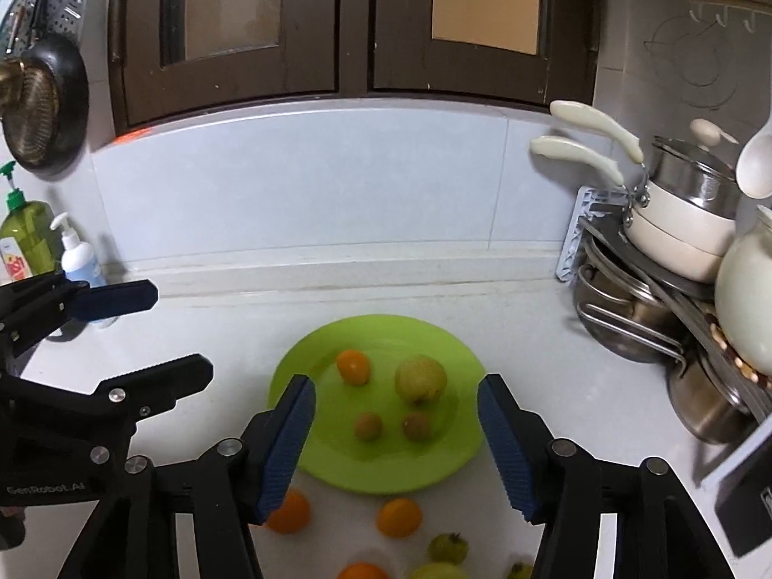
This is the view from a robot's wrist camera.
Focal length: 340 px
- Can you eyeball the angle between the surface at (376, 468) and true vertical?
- Roughly 72 deg.
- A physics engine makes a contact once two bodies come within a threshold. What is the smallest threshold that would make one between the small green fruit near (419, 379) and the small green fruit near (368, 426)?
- Roughly 1.2 in.
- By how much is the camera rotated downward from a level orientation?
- Roughly 36 deg.
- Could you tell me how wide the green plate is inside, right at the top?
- Roughly 7.8 in.
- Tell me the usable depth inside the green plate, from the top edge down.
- Roughly 0.6 in.
